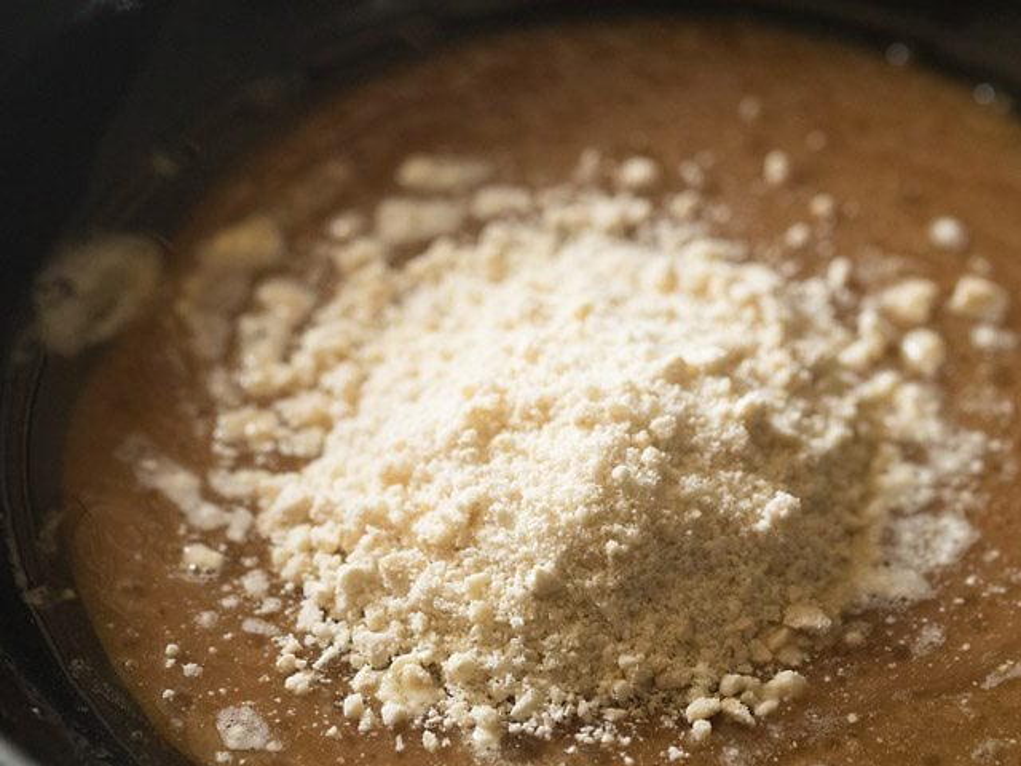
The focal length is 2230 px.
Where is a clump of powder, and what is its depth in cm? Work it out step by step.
Pixel: (583, 463)
Endpoints: (219, 450), (978, 469)
Apparent size = sqrt((978 - 219)^2 + (469 - 450)^2) = 759 px
Actual size: about 10.5 cm
Depth = focal length * actual size / apparent size = 2230 * 10.5 / 759 = 30.8 cm
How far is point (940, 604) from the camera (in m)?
0.308
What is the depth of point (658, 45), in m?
0.386
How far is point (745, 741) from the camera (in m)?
0.293
